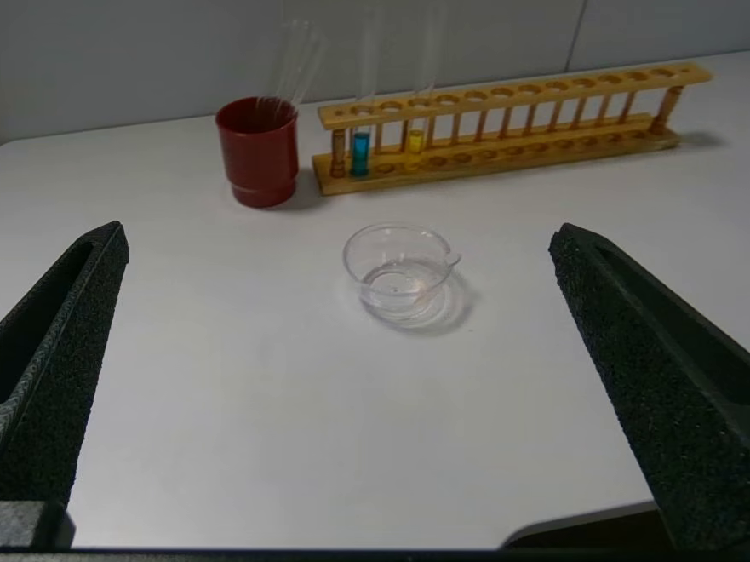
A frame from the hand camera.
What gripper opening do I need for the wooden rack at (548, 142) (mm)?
Somewhere near 88 mm.
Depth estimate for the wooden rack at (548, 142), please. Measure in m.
The depth is 0.586 m.
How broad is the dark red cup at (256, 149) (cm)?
Best guess: 7.0 cm.
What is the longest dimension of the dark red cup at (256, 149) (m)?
Probably 0.113 m.
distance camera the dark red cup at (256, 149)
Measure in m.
The depth is 0.512 m.
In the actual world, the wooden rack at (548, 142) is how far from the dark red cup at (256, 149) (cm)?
Roughly 31.7 cm in a straight line.
